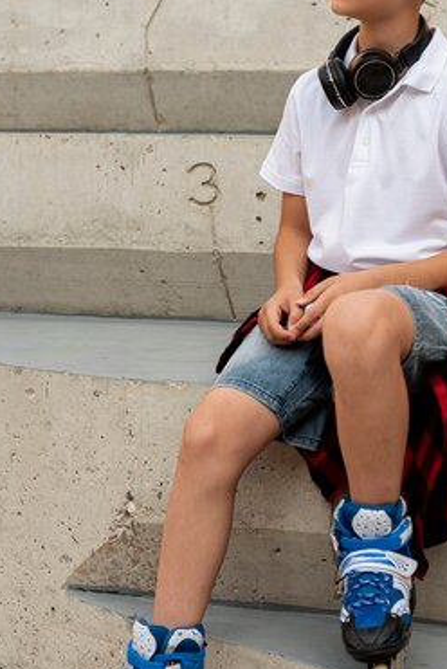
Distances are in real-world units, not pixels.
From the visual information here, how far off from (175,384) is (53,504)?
0.31 meters

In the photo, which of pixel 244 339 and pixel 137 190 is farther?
pixel 137 190

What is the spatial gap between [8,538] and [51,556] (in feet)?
0.32

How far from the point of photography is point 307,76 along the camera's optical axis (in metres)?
2.45

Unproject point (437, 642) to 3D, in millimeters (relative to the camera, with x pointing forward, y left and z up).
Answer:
(2213, -307, -443)

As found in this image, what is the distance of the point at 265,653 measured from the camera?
2.20 metres

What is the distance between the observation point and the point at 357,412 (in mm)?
2041

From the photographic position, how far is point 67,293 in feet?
10.6

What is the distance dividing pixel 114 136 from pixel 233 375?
1.16 meters

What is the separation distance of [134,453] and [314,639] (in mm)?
427

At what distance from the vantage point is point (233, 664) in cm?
224

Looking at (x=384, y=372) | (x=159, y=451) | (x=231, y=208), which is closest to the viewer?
(x=384, y=372)

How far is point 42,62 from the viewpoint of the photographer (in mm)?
3551

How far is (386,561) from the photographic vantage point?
2030mm

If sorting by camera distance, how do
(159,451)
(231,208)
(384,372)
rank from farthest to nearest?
(231,208) → (159,451) → (384,372)

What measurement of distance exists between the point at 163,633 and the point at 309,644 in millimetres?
235

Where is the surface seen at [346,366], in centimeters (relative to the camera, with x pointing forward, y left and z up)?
(204, -16, -4)

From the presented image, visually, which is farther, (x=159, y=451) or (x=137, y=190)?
(x=137, y=190)

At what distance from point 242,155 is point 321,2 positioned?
526 mm

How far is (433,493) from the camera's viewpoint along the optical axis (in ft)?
7.26

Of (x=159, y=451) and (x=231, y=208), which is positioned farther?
(x=231, y=208)

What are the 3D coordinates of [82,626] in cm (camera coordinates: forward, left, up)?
(247, 23, -47)

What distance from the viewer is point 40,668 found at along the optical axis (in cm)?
255
